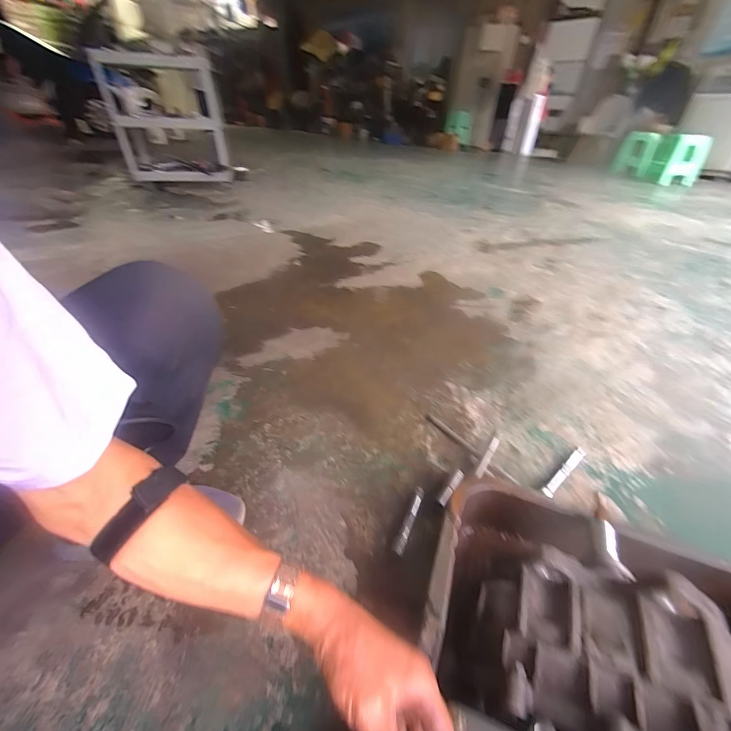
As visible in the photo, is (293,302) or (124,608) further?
(293,302)

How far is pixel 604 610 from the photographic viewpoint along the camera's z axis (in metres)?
0.314

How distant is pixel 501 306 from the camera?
119.5 centimetres

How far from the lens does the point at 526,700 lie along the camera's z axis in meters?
0.271

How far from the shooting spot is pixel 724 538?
0.538 meters

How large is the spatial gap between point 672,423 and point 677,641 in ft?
2.068

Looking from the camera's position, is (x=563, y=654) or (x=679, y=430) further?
(x=679, y=430)

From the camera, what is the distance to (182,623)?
437 millimetres

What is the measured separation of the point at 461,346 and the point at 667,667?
0.764 meters

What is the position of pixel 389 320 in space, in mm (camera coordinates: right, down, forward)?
(75, -143, 1070)

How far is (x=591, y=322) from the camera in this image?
1102 mm

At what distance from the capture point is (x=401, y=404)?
0.788 m

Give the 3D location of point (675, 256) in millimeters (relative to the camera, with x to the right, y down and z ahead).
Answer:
(1520, -536, 1639)

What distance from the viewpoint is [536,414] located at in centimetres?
75.4

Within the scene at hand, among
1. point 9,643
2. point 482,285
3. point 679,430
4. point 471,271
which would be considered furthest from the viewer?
point 471,271

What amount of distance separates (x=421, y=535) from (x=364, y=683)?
0.309m

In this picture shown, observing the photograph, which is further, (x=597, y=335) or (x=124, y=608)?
(x=597, y=335)

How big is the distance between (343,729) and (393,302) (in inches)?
41.14

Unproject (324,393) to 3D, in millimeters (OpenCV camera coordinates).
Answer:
(-98, 68, 808)

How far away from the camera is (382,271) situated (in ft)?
4.680

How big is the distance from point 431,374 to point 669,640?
0.617m

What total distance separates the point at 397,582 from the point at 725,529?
54.9cm

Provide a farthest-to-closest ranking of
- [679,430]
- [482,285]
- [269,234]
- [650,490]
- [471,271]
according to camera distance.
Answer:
[269,234], [471,271], [482,285], [679,430], [650,490]
